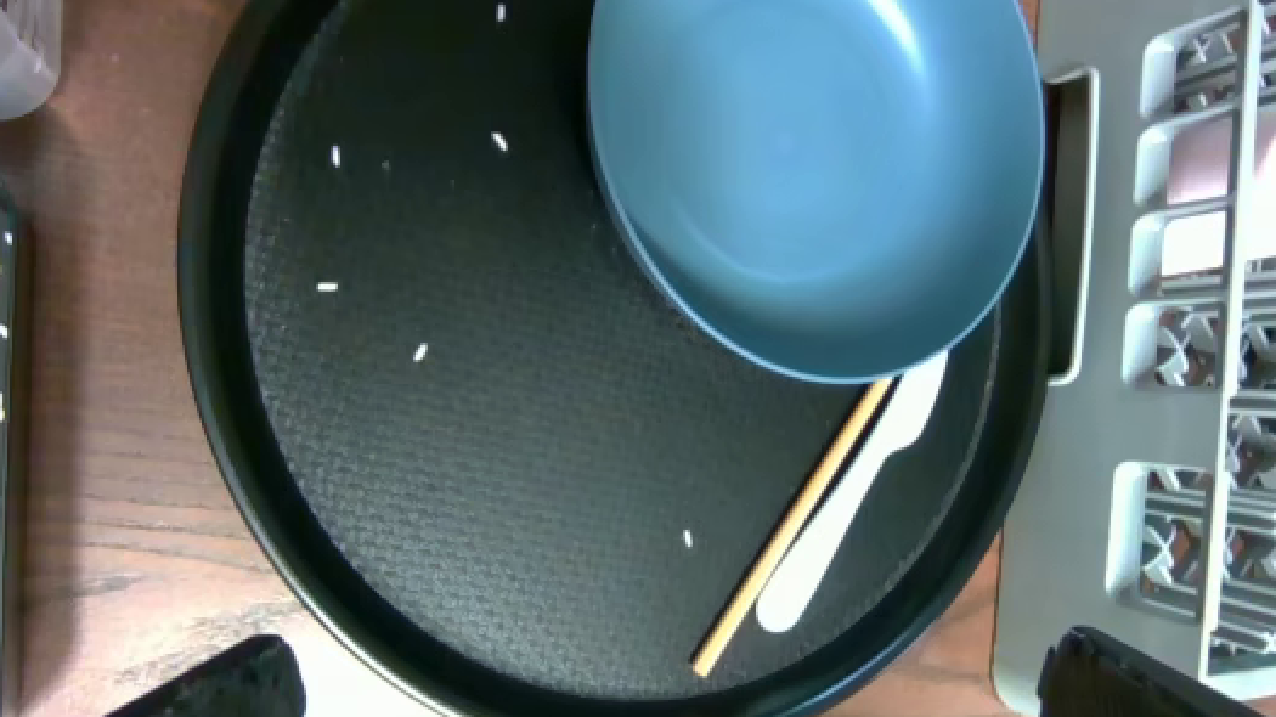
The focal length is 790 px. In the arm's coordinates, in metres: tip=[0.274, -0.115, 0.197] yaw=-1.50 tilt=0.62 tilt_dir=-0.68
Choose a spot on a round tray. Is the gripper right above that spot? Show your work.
Round tray: at (514, 465)
Where the gripper would land: (418, 479)
Error right in the picture: about 0.034 m
Error up in the picture: about 0.004 m
Picture right, in the arm's axes = (cos(yaw), sin(yaw)) = (cos(-1.50), sin(-1.50)) = (0.071, -0.997)
Picture up, in the arm's axes = (-sin(yaw), cos(yaw)) = (0.997, 0.071)
Move = error right * picture right + error up * picture up = 0.034 * (0.071, -0.997) + 0.004 * (0.997, 0.071) = (0.006, -0.034) m
New position = tip + move = (0.274, -0.115) + (0.006, -0.034) = (0.280, -0.149) m
Length of the move = sqrt(0.006^2 + (-0.034)^2) = 0.035 m
Lined up (within 0.02 m)? 0.035 >= 0.02, so no
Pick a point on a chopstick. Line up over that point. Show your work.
Chopstick: at (778, 543)
Where the gripper would land: (418, 479)
Error right in the picture: about 0.146 m
Error up in the picture: about -0.032 m
Picture right, in the arm's axes = (cos(yaw), sin(yaw)) = (cos(-1.50), sin(-1.50)) = (0.071, -0.997)
Picture up, in the arm's axes = (-sin(yaw), cos(yaw)) = (0.997, 0.071)
Move = error right * picture right + error up * picture up = 0.146 * (0.071, -0.997) + (-0.032) * (0.997, 0.071) = (-0.022, -0.148) m
New position = tip + move = (0.274, -0.115) + (-0.022, -0.148) = (0.252, -0.263) m
Length of the move = sqrt((-0.022)^2 + (-0.148)^2) = 0.150 m
Lined up already (within 0.02 m)? 0.150 >= 0.02, so no
